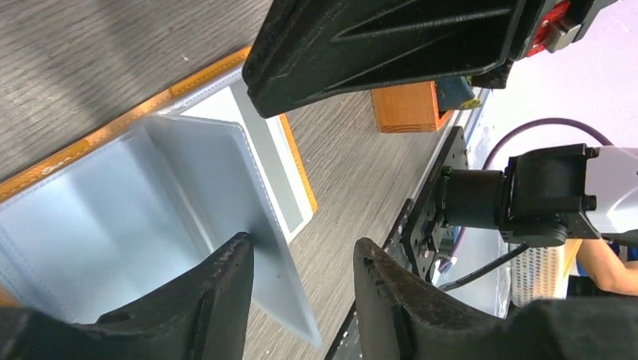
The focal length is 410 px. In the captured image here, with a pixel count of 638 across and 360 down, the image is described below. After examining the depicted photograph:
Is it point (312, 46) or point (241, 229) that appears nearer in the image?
point (312, 46)

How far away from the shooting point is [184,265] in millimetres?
167

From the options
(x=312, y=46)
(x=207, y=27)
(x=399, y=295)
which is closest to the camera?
(x=399, y=295)

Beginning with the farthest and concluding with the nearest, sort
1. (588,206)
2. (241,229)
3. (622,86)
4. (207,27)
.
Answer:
(622,86)
(588,206)
(207,27)
(241,229)

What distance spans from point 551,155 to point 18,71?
1.283ft

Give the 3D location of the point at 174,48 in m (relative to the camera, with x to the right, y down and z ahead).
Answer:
(-0.061, -0.056, 0.170)

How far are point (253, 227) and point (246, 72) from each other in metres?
0.052

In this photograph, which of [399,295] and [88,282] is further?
[88,282]

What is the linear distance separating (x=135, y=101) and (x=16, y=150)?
0.046m

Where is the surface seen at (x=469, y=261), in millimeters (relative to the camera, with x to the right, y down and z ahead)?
(214, 116, 577)

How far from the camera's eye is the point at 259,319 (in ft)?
0.721

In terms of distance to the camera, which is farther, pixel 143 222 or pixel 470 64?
pixel 143 222

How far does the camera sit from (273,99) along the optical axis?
0.130 metres

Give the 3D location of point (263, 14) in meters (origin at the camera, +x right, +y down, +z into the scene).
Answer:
(-0.029, -0.088, 0.216)

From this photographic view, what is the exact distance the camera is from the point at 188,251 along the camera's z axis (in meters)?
0.169

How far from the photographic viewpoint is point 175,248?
163mm

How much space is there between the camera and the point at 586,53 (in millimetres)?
584

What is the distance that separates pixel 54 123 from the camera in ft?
0.433

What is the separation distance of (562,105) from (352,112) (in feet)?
1.636

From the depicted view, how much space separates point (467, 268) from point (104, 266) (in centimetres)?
52.2

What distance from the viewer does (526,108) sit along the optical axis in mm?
673

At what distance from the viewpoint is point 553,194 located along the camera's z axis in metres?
0.356

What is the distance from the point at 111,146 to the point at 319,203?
149 mm
